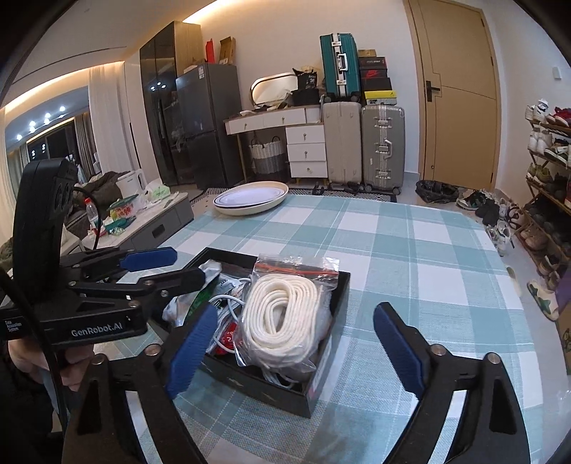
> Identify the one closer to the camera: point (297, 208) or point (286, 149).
Point (297, 208).
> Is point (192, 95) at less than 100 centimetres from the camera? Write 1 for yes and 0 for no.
0
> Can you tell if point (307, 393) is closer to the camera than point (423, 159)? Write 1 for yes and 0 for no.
1
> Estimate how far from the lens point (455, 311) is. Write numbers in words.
Twenty-one centimetres.
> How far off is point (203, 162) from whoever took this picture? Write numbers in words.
Two hundred fifteen centimetres.
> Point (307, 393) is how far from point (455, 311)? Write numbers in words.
Twenty-two centimetres.
